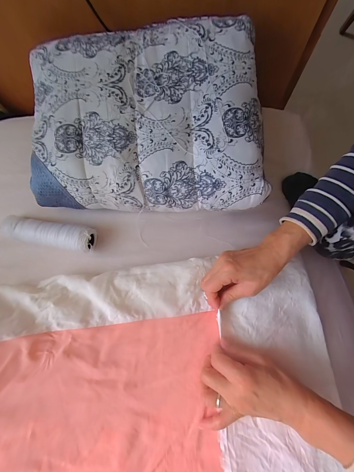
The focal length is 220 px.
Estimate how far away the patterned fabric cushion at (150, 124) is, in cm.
30.8
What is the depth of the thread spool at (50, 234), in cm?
34.3
